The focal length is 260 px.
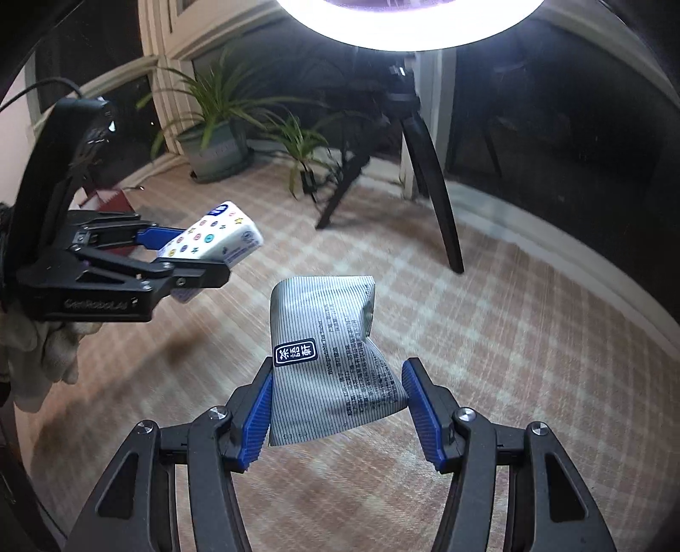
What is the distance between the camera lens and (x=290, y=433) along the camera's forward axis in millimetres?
87

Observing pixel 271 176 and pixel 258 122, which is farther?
pixel 271 176

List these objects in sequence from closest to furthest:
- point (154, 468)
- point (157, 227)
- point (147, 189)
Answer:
point (154, 468), point (157, 227), point (147, 189)

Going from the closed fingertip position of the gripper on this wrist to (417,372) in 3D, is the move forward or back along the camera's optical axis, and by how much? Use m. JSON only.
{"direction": "back", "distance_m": 0.027}

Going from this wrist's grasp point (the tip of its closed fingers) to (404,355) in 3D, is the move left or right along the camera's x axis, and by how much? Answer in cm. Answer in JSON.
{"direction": "right", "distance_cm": 5.0}

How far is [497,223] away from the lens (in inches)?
11.88

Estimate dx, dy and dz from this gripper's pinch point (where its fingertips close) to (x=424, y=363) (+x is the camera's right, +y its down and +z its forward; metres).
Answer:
(0.065, 0.017, 0.066)

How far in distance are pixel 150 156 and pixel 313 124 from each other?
2.069 feet

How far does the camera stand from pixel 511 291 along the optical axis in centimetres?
23.5

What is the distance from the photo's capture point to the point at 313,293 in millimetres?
109

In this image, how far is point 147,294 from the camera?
105 mm

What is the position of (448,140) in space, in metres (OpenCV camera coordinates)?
(0.152, -0.218, 0.300)

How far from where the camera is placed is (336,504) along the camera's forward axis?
0.434ft

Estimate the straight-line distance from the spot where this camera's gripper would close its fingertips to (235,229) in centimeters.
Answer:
10.6

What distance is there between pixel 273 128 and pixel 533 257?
1.341 feet

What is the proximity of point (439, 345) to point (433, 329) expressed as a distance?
0.052ft

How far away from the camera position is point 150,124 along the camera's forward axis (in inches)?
20.11

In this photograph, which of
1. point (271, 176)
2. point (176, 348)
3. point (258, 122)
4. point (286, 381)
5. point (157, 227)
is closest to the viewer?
point (286, 381)

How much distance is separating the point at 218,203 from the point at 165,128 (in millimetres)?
171

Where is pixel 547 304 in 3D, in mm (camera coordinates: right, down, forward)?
(223, 11, 219)

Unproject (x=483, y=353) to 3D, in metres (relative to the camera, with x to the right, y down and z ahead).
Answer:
(0.120, 0.050, 0.195)

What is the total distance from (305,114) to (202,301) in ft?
1.034

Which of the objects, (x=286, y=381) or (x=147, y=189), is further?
(x=147, y=189)

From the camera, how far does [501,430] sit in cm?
6.5

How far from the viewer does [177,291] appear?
0.140 metres

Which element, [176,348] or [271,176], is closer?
[176,348]

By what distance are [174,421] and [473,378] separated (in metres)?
0.249
